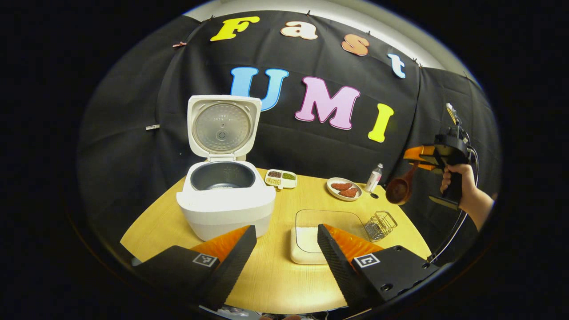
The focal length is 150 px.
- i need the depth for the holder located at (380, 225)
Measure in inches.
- 14.3 inches
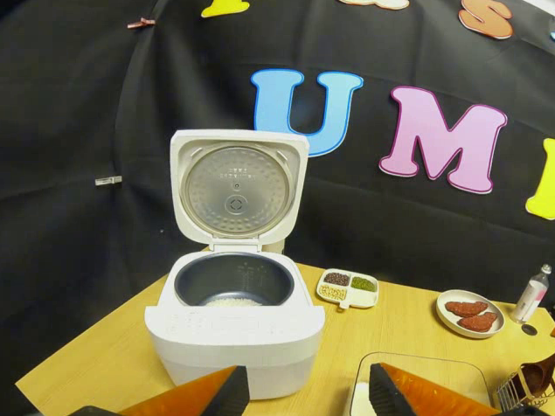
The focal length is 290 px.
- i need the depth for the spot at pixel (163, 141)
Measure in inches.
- 36.4 inches
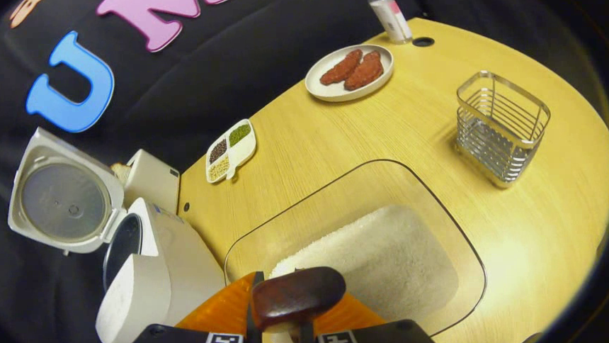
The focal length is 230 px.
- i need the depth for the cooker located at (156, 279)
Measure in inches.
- 6.6 inches
